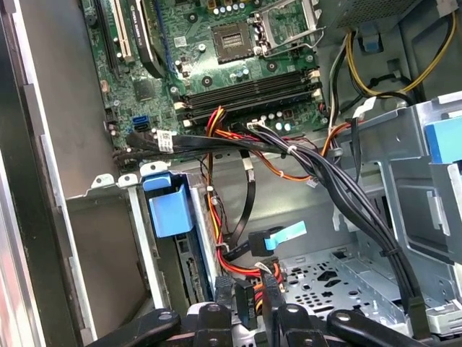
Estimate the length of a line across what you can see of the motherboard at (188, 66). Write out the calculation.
Real span ≈ 24.6 cm
Endpoints: (98, 75), (315, 55)
Span in pixels = √((315 − 98)² + (75 − 55)²) = 218 px
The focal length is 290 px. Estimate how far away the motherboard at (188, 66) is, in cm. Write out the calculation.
Depth = focal length × real span / span in pixels = 290 × 24.6 / 218 = 32.7 cm
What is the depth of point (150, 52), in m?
0.256
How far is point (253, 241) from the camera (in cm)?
17.4
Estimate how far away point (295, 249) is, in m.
0.338
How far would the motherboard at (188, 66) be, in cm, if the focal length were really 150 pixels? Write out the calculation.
Depth = focal length × real span / span in pixels = 150 × 24.6 / 218 = 16.9 cm
